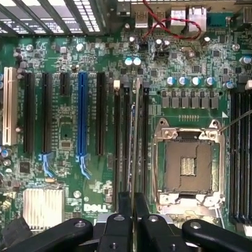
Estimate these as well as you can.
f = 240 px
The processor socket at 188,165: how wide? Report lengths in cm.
7.7 centimetres
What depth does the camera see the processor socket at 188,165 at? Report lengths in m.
0.258 metres
